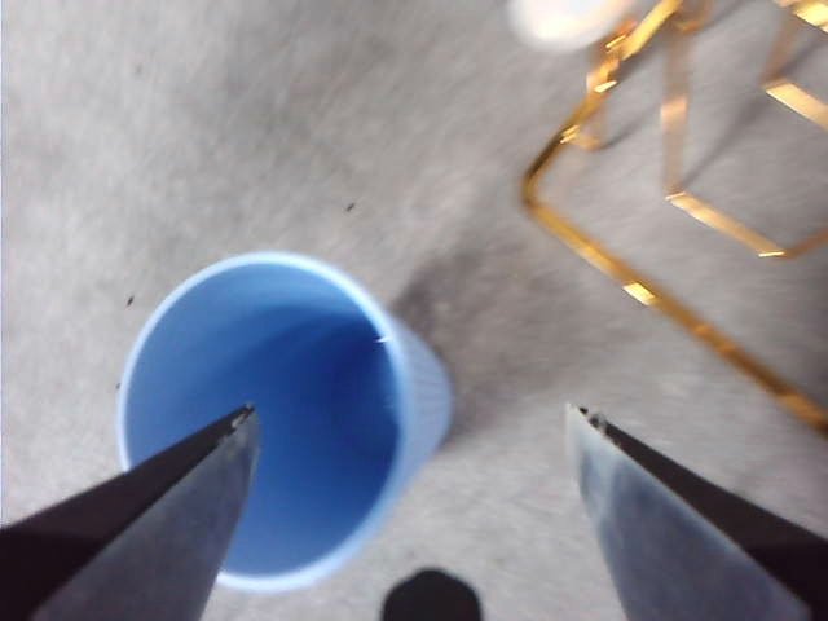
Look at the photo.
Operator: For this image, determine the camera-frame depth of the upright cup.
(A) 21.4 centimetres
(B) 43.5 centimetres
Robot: A
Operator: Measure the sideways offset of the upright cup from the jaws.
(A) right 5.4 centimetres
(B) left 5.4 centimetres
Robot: B
